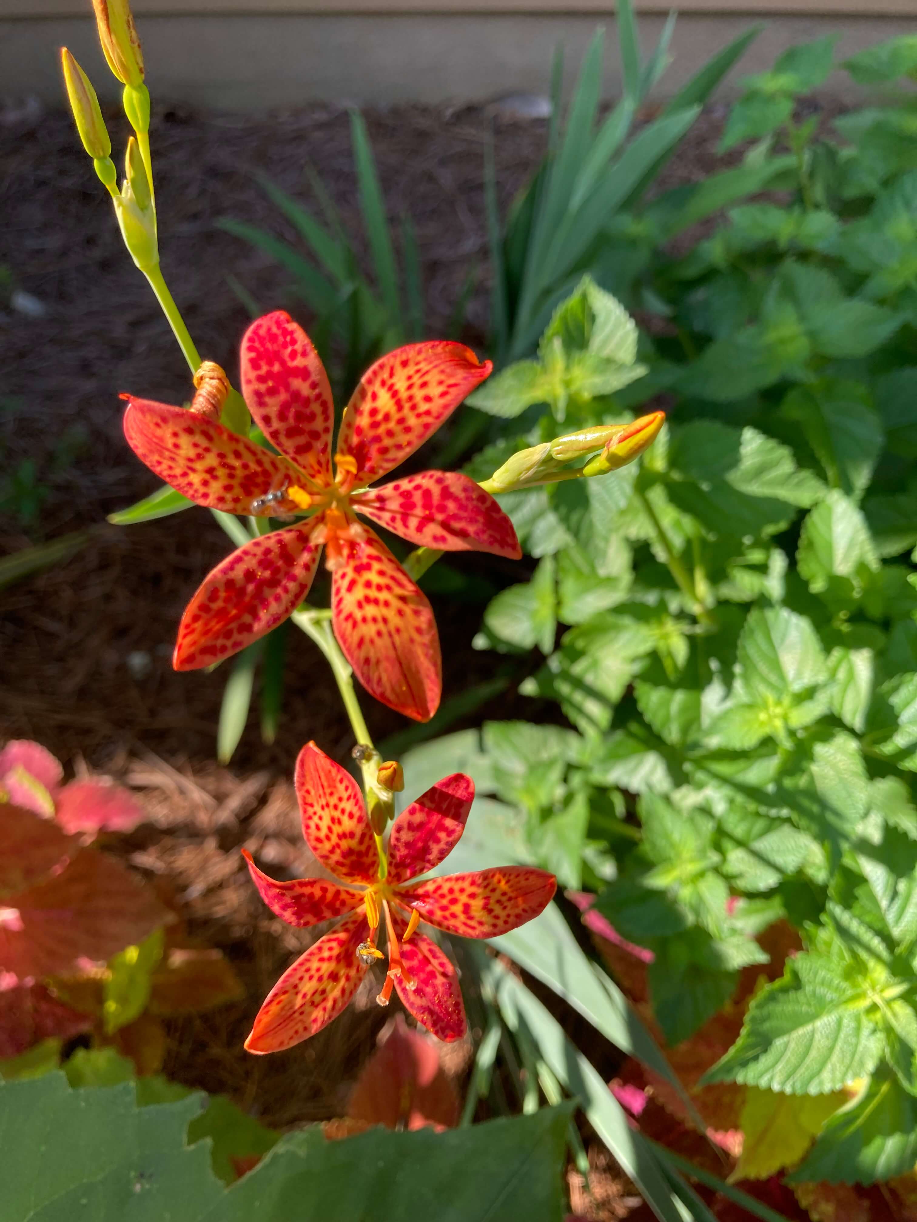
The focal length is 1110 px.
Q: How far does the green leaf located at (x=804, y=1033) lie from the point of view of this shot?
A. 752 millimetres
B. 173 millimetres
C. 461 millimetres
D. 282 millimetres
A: B
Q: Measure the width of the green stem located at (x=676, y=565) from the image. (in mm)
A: 3 millimetres.
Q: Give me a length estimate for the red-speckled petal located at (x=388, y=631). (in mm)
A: 24 millimetres.
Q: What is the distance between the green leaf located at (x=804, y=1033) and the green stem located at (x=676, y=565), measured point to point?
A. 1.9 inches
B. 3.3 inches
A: B
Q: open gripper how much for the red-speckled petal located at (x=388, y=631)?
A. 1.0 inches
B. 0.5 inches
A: B
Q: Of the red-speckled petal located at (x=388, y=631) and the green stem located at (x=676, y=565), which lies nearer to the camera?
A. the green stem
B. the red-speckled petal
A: B
